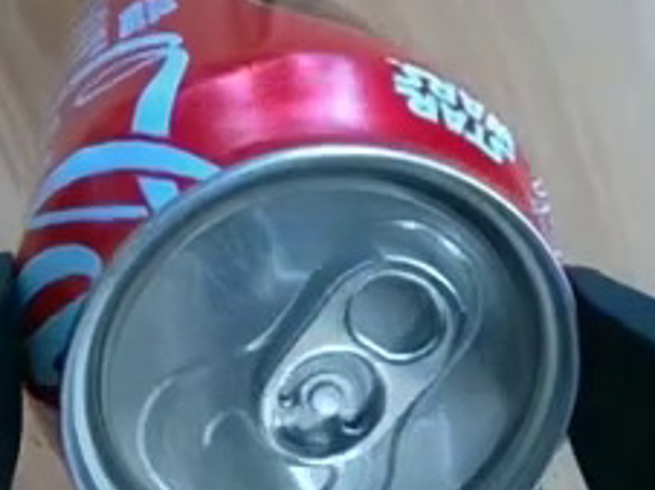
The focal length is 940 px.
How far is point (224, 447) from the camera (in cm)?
9.5
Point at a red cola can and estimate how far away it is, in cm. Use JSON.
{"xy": [299, 300], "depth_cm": 9.2}
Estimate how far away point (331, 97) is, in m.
0.092
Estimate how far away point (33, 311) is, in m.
0.096
